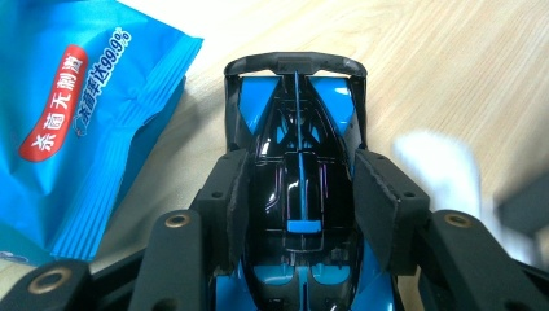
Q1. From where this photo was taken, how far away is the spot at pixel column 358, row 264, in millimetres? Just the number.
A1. 97

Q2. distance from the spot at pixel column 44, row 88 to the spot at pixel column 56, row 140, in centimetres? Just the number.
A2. 2.1

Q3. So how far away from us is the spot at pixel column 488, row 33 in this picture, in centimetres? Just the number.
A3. 20.6

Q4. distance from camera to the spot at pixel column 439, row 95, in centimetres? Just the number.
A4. 17.3

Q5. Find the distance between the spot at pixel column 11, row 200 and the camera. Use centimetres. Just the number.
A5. 8.1

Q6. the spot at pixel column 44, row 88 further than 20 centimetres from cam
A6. no

